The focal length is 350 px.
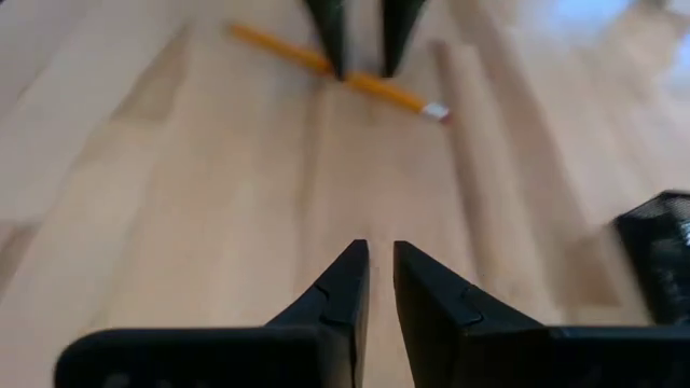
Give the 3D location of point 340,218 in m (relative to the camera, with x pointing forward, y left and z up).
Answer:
(0.196, 0.007, -0.014)

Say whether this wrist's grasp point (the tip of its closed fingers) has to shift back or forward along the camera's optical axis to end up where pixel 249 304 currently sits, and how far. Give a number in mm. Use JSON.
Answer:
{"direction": "forward", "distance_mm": 54}

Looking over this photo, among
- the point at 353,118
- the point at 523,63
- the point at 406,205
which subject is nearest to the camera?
the point at 406,205

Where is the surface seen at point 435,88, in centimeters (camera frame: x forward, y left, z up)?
(27.3, -6.4, 8.2)

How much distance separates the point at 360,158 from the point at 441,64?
131mm

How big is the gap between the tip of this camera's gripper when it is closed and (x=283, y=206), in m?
0.099

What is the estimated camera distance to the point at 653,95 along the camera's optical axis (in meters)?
0.321

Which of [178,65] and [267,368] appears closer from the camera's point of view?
[267,368]

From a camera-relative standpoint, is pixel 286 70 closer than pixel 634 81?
Yes

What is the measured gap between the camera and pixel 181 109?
21.9cm

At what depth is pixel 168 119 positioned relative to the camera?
8.39 inches

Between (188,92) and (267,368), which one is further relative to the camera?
(188,92)

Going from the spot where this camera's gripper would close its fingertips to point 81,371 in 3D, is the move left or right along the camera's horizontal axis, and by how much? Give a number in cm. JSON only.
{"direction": "left", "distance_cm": 3.8}

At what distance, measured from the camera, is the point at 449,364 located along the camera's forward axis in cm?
6.3

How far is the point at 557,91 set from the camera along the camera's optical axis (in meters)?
0.300

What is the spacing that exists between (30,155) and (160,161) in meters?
0.064

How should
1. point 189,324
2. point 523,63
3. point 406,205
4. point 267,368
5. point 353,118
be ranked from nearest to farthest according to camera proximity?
point 267,368 → point 189,324 → point 406,205 → point 353,118 → point 523,63

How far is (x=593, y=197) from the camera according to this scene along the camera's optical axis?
237 millimetres

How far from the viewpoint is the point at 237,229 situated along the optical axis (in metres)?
0.182

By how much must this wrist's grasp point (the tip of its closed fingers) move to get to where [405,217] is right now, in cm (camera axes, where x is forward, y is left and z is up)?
(9.4, -2.0, 0.5)

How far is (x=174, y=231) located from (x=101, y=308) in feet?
0.145

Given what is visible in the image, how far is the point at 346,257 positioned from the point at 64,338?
135 mm

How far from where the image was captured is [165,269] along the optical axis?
0.540 ft

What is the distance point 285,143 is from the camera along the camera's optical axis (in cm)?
21.8

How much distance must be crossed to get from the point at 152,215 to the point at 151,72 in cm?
11.1

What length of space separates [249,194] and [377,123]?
101mm

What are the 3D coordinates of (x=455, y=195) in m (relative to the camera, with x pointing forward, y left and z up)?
(0.218, -0.064, -0.001)
